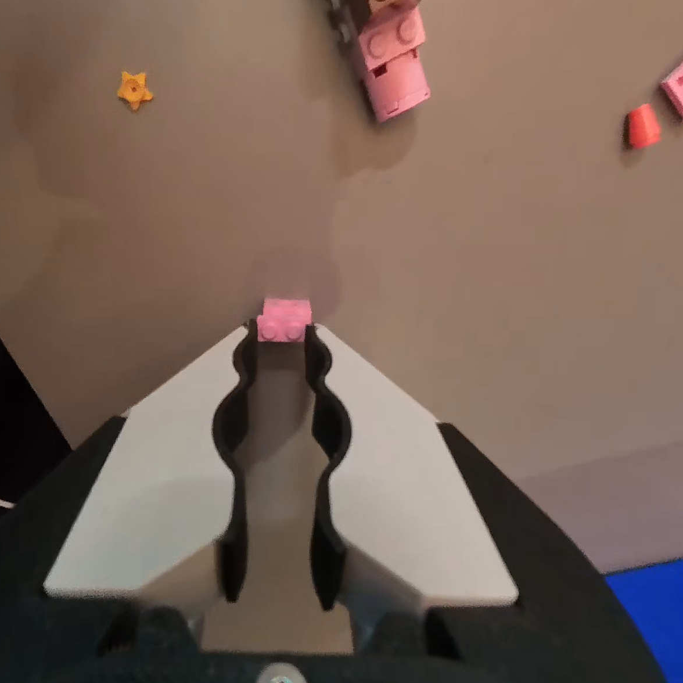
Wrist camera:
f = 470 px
1. So how far away from us is the small pink brick at (284, 320) in this picture in inches? Reply in plain English.
Approximately 5.9 inches.
2. So how far away from us is the orange star at (135, 90) in this picture in inches? Reply in plain English.
Approximately 5.4 inches.
3. So how far away from us is the spot at pixel (34, 287) in this picture in inches? Reply in plain English.
Approximately 6.0 inches.
